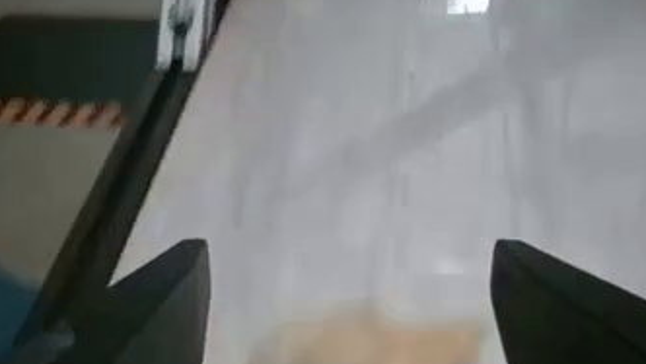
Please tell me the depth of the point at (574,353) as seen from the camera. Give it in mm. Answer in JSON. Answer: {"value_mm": 82}
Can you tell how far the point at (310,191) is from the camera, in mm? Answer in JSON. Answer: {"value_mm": 204}
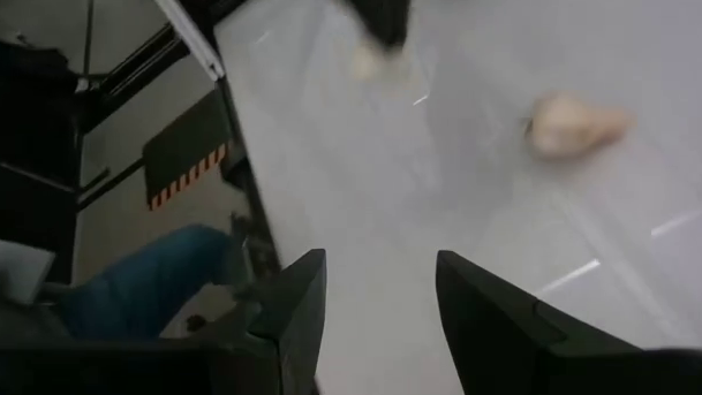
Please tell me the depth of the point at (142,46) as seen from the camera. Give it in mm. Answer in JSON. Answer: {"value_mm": 613}
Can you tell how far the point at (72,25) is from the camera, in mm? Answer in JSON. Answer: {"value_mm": 3133}
